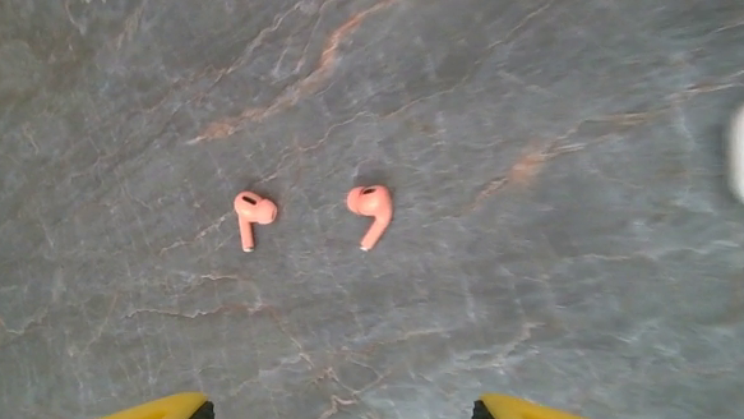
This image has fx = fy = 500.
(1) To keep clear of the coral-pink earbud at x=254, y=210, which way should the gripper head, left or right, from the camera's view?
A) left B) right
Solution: B
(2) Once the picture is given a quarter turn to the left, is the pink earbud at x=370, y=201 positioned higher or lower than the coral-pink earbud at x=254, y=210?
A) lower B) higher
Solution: B
